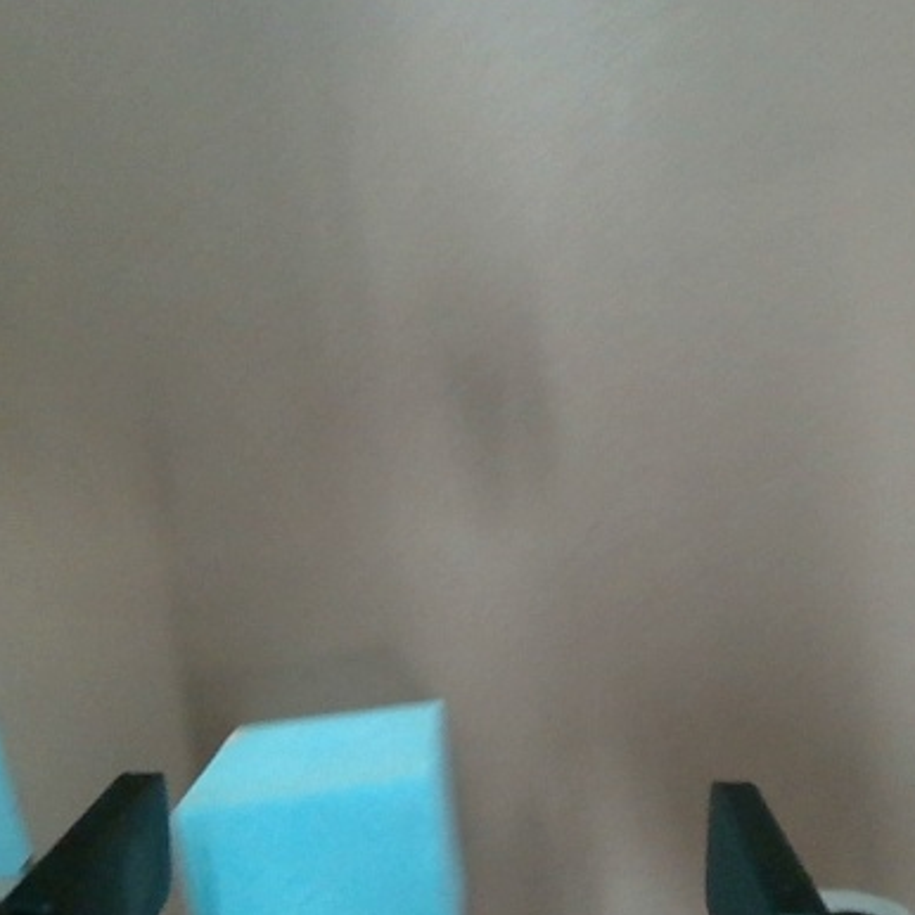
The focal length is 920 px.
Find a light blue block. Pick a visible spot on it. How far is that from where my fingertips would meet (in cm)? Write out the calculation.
Where the fingertips would meet: at (440, 829), depth ≈ 16.4 cm
Light blue block: at (314, 833), depth ≈ 21.1 cm
Ahead = object depth − fingertip depth = 21.1 − 16.4 = 4.7 cm
Right of the fingertips ≈ -3.2 cm
Down from the fingertips ≈ 1.9 cm
Total distance = √(ahead² + right² + down²) = √(4.7² + (-3.2)² + 1.9²) = 6.0 cm
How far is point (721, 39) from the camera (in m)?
0.265
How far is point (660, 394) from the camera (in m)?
0.270
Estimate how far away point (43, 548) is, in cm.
26.3
